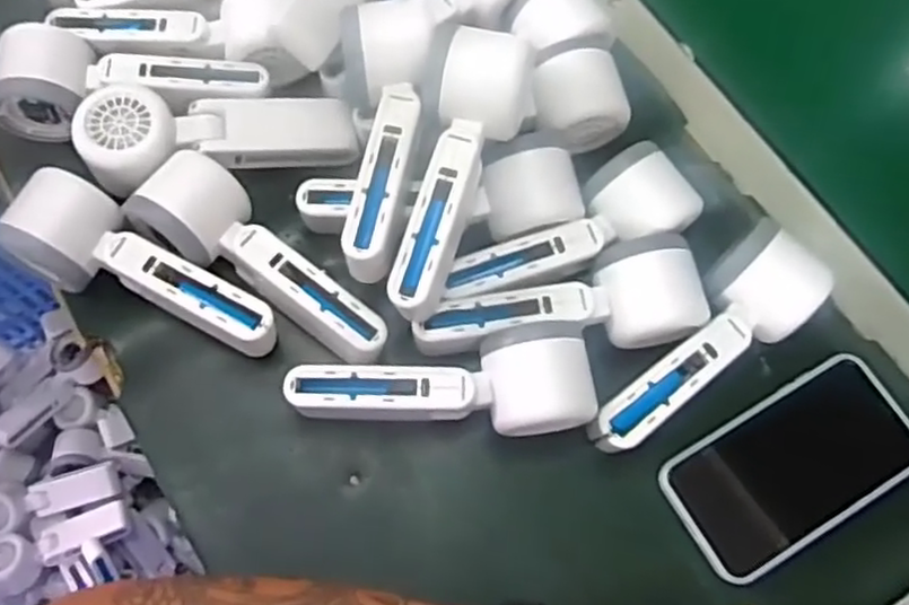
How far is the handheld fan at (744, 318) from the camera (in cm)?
43.5
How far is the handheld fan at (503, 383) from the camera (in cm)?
43.2
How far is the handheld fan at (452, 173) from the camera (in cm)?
42.7
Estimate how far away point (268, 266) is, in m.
0.43
